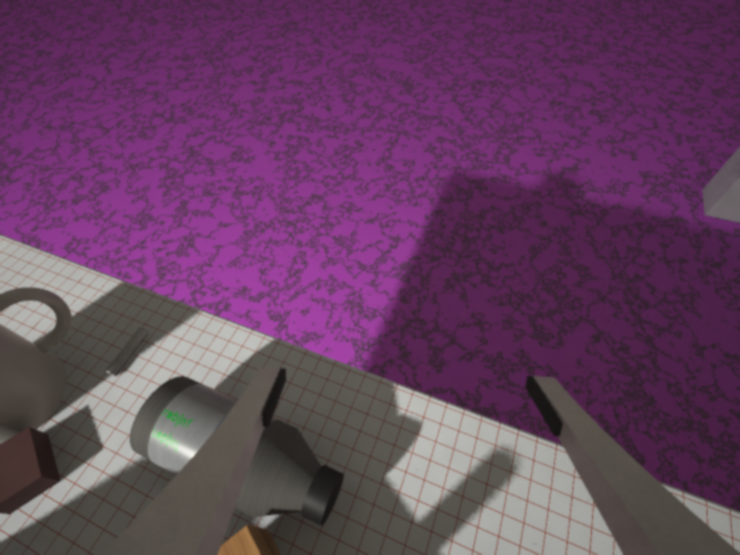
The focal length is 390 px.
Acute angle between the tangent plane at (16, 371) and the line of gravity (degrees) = 0
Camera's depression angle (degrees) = 55
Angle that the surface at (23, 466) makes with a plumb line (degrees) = 90
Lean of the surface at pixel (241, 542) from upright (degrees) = 90
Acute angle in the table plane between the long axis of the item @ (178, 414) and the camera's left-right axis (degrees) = 24
